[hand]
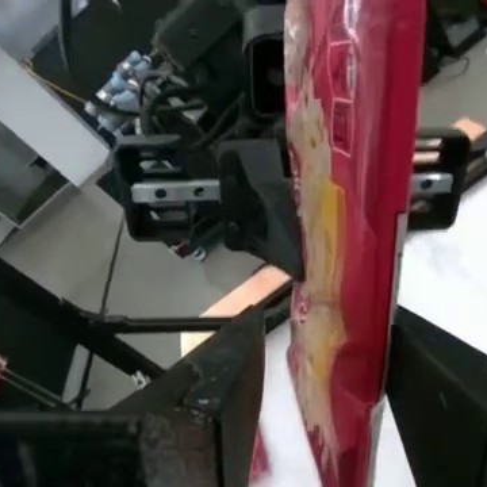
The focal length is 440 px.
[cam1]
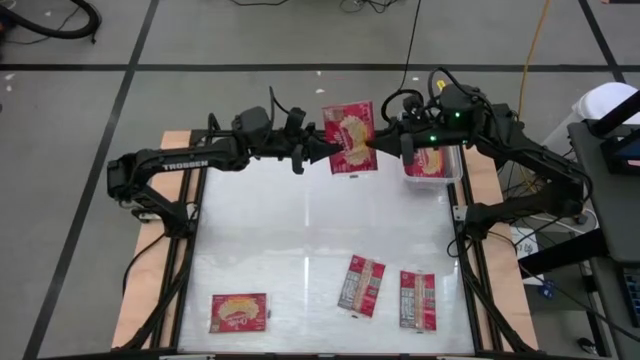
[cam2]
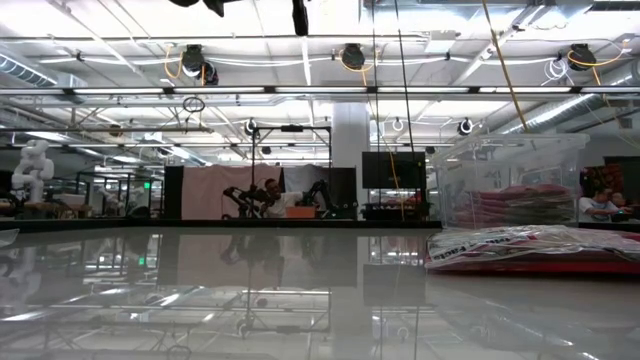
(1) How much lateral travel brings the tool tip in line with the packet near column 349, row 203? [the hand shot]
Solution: right 0.5 centimeters
